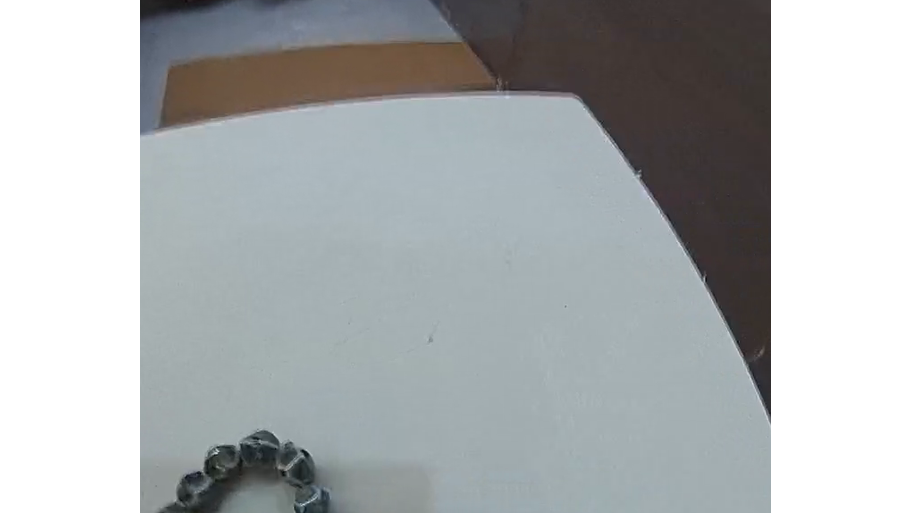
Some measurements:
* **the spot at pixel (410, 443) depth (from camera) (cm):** 13.1
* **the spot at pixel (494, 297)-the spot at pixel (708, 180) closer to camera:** spot at pixel (494, 297)
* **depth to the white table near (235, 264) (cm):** 16.2
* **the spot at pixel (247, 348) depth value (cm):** 14.3
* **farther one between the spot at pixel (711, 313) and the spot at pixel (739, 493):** spot at pixel (711, 313)
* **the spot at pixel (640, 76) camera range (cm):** 71.1
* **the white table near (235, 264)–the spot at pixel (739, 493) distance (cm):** 16.7
